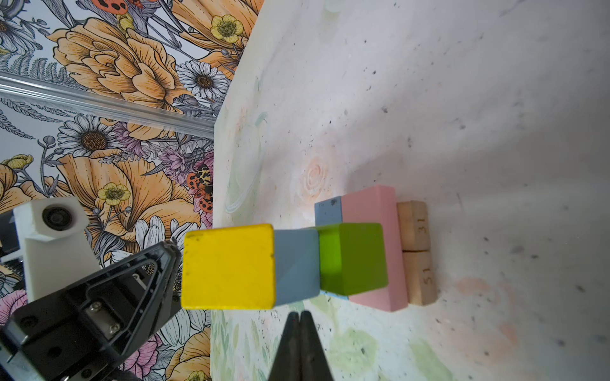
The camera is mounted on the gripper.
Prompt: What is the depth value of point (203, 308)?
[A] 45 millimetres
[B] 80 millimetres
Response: B

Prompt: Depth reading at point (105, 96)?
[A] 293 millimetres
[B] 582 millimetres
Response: B

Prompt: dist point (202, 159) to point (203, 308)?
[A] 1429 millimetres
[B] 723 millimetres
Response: B

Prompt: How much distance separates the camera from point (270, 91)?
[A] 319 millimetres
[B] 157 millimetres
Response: A

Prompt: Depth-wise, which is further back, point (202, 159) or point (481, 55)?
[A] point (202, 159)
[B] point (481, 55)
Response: A

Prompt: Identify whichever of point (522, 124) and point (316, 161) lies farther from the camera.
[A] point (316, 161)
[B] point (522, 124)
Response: A

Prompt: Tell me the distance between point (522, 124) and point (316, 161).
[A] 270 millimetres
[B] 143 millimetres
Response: B

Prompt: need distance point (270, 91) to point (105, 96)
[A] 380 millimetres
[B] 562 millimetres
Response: B

